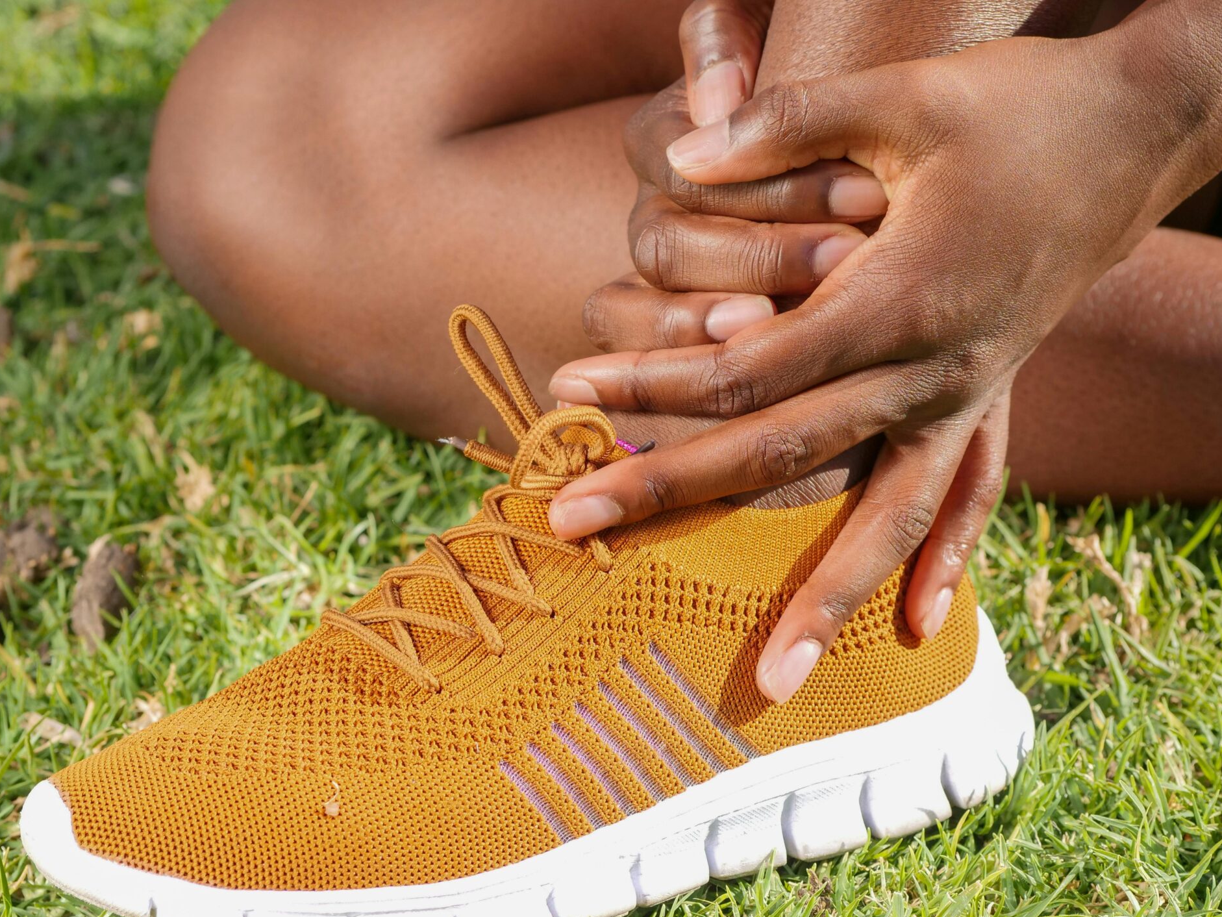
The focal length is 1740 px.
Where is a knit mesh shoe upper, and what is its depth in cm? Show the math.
Pixel: (504, 692)
Endpoints: (79, 825), (963, 586)
Apparent size = sqrt((963 - 79)**2 + (825 - 586)**2) = 916 px
Physical size ~ 24.3 cm
Distance from the camera = focal length * physical size / apparent size = 1740 * 24.3 / 916 = 46.2 cm
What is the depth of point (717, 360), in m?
0.440
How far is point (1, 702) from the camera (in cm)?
53.4
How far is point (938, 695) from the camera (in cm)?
48.3
